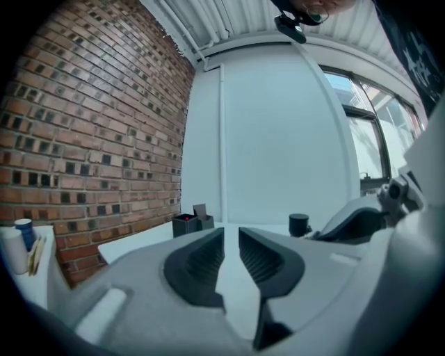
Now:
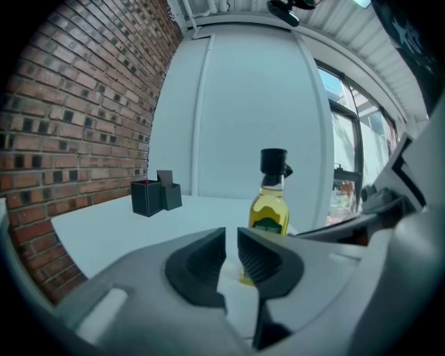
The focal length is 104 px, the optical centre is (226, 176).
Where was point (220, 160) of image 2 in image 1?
[247, 188]
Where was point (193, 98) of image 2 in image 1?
[216, 131]
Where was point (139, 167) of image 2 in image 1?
[173, 197]
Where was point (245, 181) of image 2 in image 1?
[272, 207]
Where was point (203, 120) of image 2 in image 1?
[228, 152]
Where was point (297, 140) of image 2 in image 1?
[320, 159]
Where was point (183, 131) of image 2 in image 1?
[211, 163]
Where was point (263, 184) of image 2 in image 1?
moved
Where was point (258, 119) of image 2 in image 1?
[279, 144]
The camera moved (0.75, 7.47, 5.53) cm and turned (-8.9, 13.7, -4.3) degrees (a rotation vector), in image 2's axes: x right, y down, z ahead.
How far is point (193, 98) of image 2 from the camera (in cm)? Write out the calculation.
Match in image 1: (216, 131)
Lens distortion: too large to triangulate
Depth by eye ≈ 60.6 cm
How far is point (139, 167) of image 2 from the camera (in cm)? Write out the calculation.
Match in image 1: (173, 197)
Lens distortion: too large to triangulate
Depth by eye ≈ 58.8 cm
